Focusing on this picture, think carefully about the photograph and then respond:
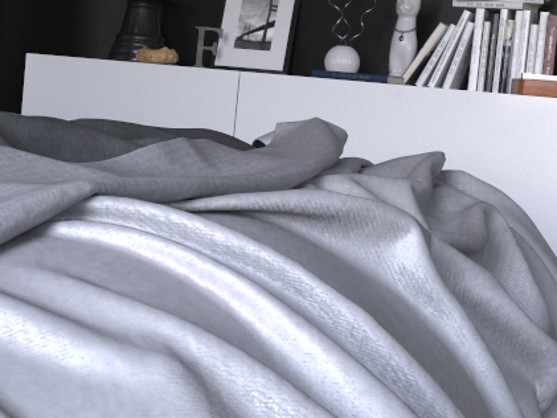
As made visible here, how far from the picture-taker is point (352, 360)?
1186mm

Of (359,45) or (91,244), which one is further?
(359,45)

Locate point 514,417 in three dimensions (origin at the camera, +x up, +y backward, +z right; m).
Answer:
(-0.28, -1.65, 0.31)

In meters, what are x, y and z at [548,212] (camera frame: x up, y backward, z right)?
(-0.01, -4.03, 0.88)

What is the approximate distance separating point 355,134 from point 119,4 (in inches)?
60.4

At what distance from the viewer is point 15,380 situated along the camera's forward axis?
101 cm

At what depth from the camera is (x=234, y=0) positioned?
498 cm

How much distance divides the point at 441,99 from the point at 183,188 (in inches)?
106

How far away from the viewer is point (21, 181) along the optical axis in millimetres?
1363

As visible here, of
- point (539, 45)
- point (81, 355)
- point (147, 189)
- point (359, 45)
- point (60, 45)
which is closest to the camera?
point (81, 355)

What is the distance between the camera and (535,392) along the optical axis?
1.91 metres

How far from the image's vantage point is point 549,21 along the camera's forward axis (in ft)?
14.0

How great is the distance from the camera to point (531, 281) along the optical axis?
2128 mm

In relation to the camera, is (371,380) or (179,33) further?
(179,33)

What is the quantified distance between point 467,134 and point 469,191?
1.63 meters

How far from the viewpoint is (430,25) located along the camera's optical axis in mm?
4765

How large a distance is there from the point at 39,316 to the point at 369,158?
320 centimetres

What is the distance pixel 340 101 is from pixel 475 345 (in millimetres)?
2613

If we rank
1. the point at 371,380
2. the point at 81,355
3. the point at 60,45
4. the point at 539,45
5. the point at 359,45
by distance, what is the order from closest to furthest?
the point at 81,355
the point at 371,380
the point at 539,45
the point at 359,45
the point at 60,45

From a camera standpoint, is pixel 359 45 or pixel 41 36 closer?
pixel 359 45

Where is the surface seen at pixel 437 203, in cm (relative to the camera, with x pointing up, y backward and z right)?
(1, -233, 30)

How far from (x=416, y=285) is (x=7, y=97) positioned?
13.3 ft

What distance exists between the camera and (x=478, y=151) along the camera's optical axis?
4.09m
